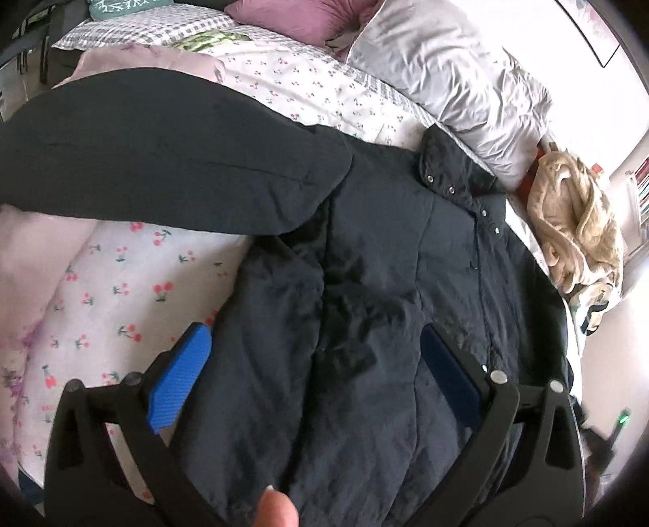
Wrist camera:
The point at column 124, row 332 sits deeper in the scene than the point at column 254, row 456, by 2.3 centimeters.
The point at column 350, row 299 sits deeper in the scene than the point at column 362, row 464, by 6.9 centimeters.
The point at column 427, row 315 sits deeper in the scene than the point at column 420, row 401, by 5.0 centimeters.
The depth of the point at column 169, row 384 is 6.6 centimeters.
